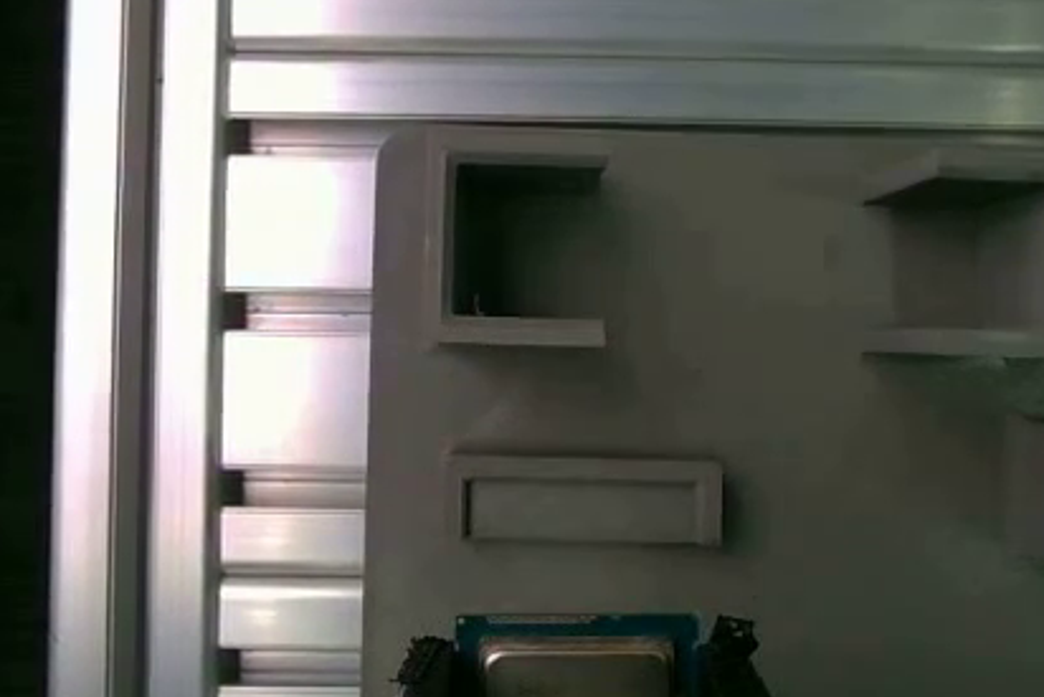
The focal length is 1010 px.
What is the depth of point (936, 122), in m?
0.232
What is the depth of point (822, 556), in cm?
22.1
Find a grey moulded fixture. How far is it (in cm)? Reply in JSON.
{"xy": [994, 231], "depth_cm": 21.6}
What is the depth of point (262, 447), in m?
0.228
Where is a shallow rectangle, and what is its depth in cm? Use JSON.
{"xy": [611, 500], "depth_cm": 21.2}
